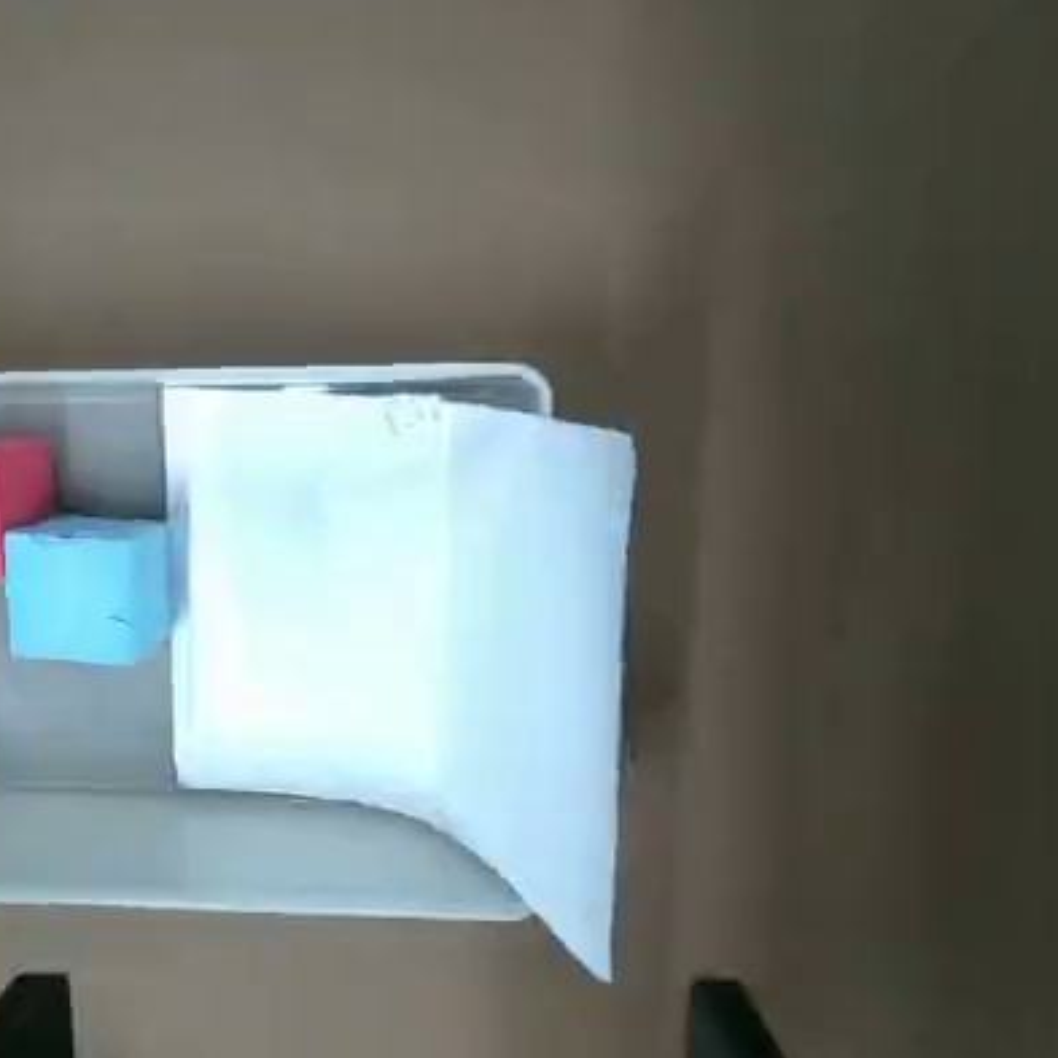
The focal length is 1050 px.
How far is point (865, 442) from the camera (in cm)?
49.7
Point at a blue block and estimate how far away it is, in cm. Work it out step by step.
Location: (87, 580)
Opposite edges: (6, 589), (168, 589)
Size in the image = 168 - 6 = 162 px
Real size ≈ 7.4 cm
Depth = focal length × real size / size in the image = 1050 × 7.4 / 162 = 48.0 cm
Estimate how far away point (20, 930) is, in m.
0.61
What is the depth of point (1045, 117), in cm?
45.2
